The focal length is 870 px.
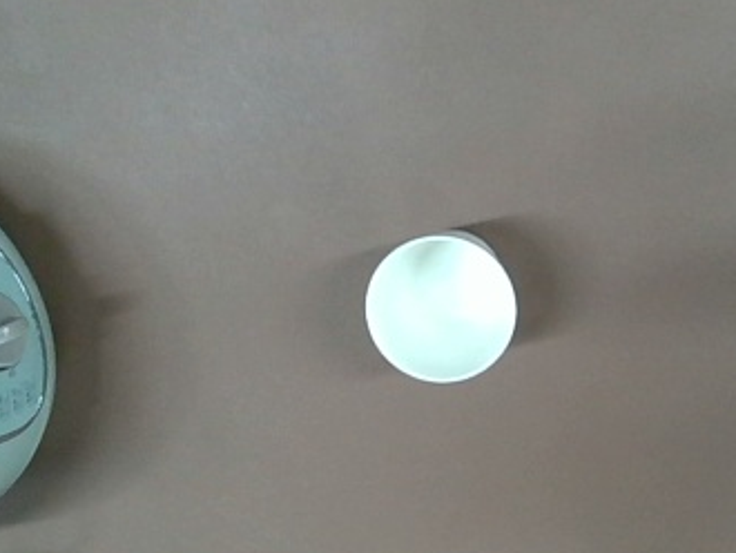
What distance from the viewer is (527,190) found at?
19.66 inches

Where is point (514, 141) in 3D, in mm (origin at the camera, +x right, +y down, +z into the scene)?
(84, -77, 495)

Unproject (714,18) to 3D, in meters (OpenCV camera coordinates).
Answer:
(0.190, -0.142, 0.462)

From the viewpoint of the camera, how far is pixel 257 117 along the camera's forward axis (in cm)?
51.8

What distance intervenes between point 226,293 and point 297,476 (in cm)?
12.7

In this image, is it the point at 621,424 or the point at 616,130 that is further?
the point at 621,424

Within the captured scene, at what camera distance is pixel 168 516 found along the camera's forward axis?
0.584m

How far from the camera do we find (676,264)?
1.616 feet

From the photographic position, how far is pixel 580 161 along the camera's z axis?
0.491 meters

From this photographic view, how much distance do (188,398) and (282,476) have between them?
78mm

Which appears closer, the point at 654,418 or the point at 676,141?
the point at 676,141

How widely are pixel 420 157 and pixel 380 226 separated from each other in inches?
1.87

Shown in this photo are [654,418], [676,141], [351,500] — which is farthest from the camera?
[351,500]

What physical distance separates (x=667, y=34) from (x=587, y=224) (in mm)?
114

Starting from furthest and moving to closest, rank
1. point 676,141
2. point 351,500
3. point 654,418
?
point 351,500
point 654,418
point 676,141

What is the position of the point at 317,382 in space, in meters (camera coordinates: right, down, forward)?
(-0.031, 0.067, 0.546)

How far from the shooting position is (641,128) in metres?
0.481

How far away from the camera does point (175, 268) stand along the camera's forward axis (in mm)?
546

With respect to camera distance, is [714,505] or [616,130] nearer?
[616,130]

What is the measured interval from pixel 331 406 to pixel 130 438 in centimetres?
13.6

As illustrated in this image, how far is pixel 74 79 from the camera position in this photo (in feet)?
1.746

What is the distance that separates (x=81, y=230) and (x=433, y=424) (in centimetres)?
24.8

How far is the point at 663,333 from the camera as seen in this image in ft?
1.647
